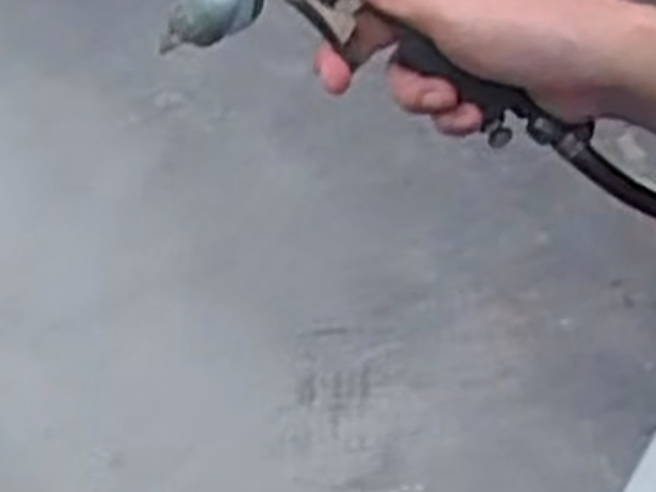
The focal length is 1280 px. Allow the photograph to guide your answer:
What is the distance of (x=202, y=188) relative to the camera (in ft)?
6.533

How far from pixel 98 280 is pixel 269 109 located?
38.0 centimetres

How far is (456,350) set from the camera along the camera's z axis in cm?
178.4

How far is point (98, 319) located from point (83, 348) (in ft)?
0.165

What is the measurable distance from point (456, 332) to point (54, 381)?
577 mm

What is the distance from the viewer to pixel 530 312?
1816mm

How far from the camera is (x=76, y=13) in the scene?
85.77 inches

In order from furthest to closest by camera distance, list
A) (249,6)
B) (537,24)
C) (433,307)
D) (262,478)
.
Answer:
(433,307)
(262,478)
(249,6)
(537,24)

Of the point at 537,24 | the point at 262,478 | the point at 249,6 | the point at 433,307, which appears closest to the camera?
the point at 537,24

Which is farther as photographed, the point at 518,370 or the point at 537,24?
the point at 518,370

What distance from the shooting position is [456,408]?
5.616 ft

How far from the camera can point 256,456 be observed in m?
1.687

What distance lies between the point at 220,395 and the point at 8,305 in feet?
1.178

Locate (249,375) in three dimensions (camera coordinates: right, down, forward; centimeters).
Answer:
(-11.1, 18.1, 182.2)

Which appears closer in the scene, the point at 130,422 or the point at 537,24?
the point at 537,24

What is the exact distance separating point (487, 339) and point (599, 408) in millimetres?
191

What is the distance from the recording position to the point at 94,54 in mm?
2099

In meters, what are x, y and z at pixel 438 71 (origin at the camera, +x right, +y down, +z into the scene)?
(0.048, -0.075, 0.549)

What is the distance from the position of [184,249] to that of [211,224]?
5.8 centimetres

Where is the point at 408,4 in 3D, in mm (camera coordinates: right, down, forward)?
(33, -100, 527)

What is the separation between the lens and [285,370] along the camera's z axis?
180.5 cm

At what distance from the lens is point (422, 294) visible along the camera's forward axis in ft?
6.101

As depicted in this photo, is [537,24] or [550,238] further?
[550,238]
